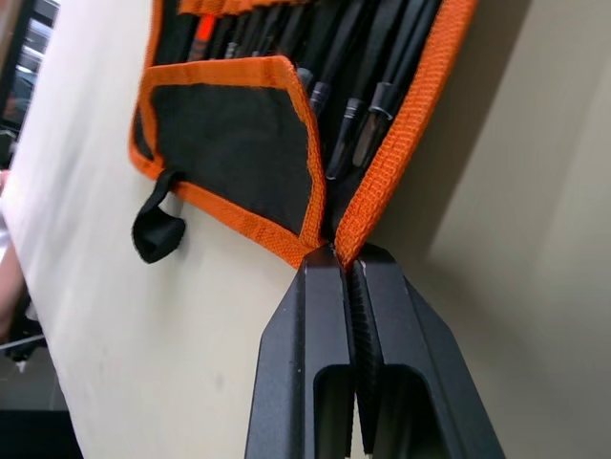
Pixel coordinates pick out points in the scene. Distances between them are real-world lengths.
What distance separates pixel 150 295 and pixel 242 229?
0.098 metres

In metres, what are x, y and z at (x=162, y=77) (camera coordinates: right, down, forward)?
(-0.078, -0.081, 0.202)

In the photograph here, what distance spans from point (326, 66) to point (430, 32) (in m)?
0.037

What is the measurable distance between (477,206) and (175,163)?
151 millimetres

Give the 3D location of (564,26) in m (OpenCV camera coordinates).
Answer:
(0.060, -0.046, 0.086)

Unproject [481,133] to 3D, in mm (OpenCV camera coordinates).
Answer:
(44, -23, 93)

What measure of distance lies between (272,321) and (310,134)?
0.068m

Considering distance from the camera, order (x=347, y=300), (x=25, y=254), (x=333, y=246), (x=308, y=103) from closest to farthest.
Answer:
(x=347, y=300)
(x=333, y=246)
(x=308, y=103)
(x=25, y=254)

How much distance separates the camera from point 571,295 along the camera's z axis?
0.252 feet

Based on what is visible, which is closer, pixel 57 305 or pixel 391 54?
pixel 391 54

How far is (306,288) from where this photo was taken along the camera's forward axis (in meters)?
0.071

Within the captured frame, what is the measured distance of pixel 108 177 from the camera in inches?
11.38

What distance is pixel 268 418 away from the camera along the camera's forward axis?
0.180 feet

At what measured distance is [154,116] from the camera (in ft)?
0.703

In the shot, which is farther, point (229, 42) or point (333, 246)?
point (229, 42)

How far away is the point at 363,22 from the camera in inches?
4.56

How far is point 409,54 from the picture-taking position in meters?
0.099

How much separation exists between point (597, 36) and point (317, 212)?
0.077 meters

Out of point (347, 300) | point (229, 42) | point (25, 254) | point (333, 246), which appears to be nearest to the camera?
point (347, 300)

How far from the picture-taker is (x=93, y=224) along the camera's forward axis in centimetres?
29.2

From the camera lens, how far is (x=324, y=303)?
68mm

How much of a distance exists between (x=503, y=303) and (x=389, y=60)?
7.0 centimetres

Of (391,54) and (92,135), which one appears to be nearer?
(391,54)
